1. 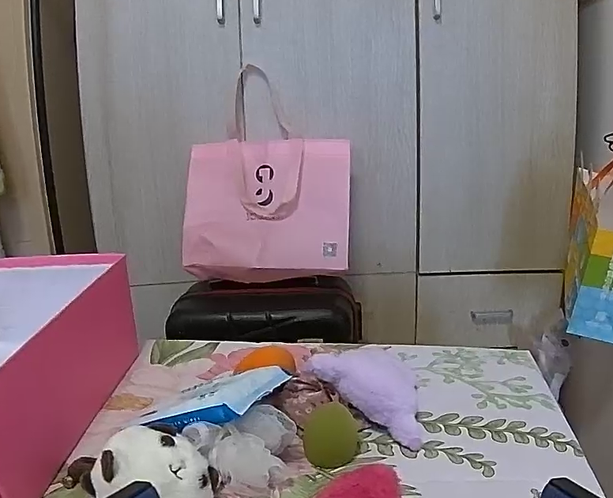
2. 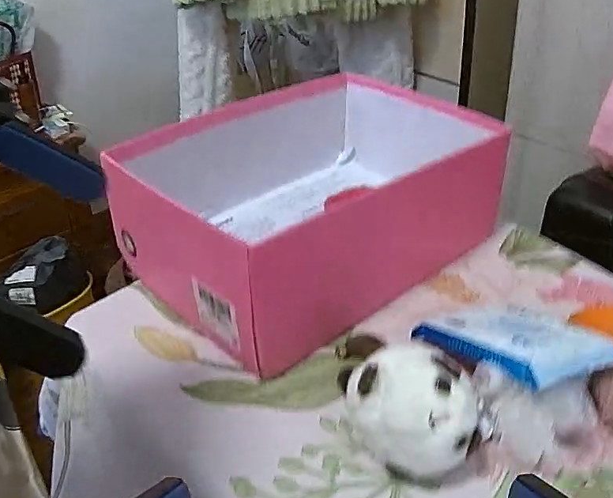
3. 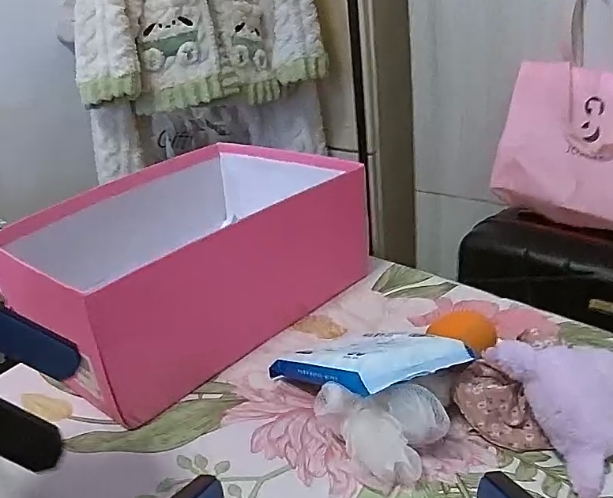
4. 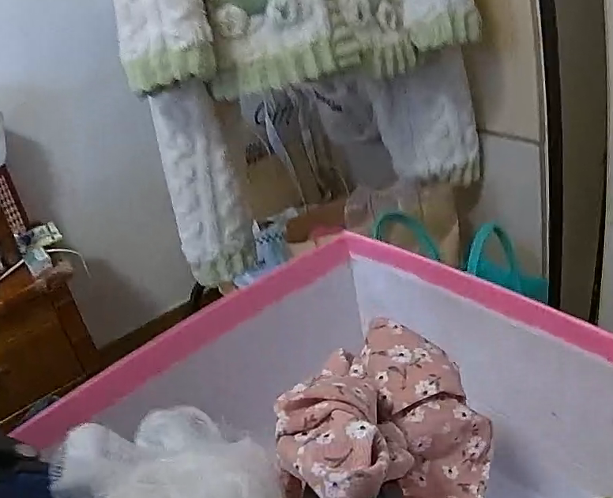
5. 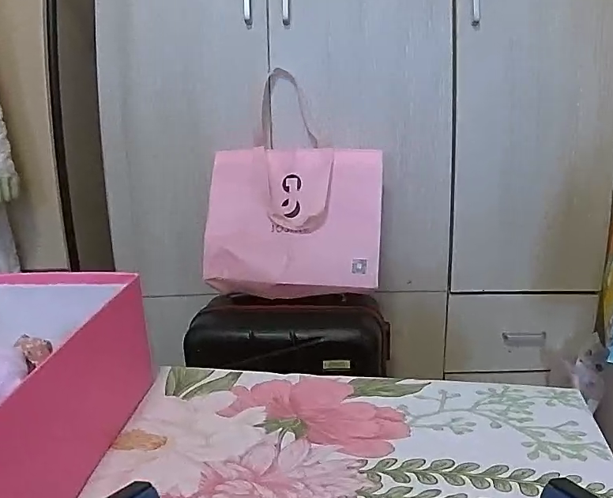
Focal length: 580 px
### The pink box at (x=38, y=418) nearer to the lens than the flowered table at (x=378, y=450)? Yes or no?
yes

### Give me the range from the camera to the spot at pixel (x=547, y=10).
approx. 40.2 inches

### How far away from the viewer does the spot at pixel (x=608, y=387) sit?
approx. 43.2 inches

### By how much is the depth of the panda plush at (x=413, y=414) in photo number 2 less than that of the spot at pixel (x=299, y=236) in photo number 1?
31.5 inches

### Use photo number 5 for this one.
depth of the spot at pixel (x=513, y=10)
approx. 40.5 inches

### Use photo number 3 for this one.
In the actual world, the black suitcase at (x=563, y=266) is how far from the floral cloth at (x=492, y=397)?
approx. 24.2 inches

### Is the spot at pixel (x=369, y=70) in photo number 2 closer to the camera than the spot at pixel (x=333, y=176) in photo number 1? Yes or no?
no

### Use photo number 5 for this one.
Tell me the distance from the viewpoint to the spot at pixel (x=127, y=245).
approx. 47.4 inches

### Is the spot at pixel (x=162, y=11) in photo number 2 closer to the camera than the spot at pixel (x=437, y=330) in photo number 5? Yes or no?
no

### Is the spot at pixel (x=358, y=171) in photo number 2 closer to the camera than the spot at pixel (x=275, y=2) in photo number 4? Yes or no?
yes

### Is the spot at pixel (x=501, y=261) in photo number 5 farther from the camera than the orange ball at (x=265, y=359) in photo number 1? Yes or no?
yes

